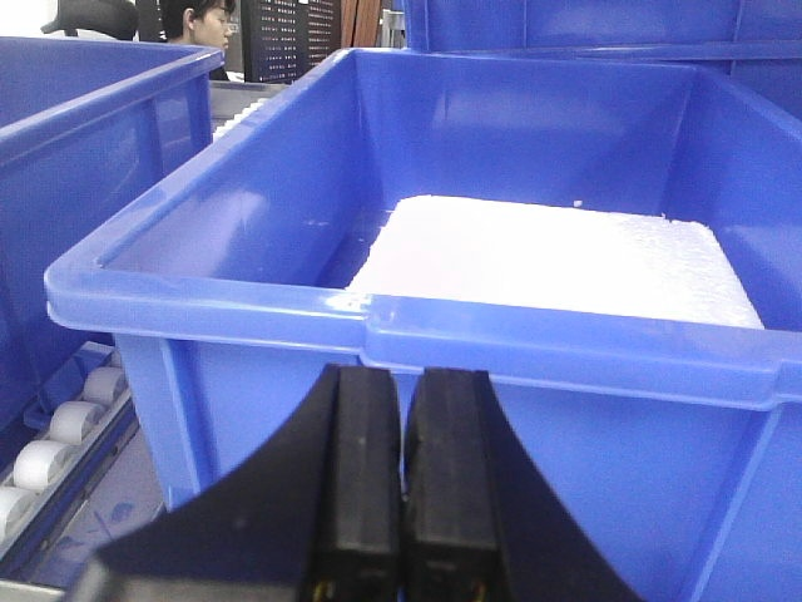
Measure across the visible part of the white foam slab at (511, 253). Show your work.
Actual size ≈ 24.3 cm
Opposite edges: (375, 241), (736, 274)
Apparent size = √((736 − 375)² + (274 − 241)²) = 363 px
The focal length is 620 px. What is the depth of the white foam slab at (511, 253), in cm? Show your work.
Distance from the camera = focal length × actual size ÷ apparent size = 620 × 24.3 ÷ 363 = 41.5 cm
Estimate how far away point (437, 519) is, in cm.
7.7
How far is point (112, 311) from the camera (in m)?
0.20
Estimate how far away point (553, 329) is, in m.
0.18
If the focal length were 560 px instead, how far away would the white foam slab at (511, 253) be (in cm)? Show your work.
Distance from the camera = focal length × actual size ÷ apparent size = 560 × 24.3 ÷ 363 = 37.5 cm
